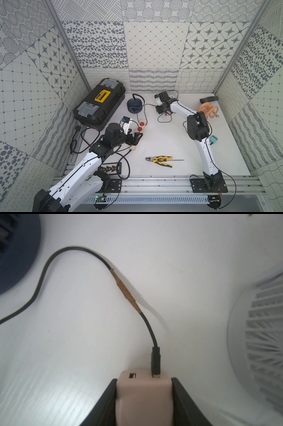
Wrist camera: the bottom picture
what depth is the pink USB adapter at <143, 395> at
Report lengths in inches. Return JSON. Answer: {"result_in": 3.0}
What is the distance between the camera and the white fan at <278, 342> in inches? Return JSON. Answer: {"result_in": 3.2}
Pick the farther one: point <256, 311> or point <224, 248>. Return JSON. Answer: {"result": "point <224, 248>"}
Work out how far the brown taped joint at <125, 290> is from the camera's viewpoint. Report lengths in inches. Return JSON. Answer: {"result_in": 4.4}
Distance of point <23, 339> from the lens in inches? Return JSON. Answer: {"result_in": 4.4}
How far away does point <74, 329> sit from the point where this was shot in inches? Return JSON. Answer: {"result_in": 4.5}
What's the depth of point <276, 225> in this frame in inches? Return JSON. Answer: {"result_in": 4.9}
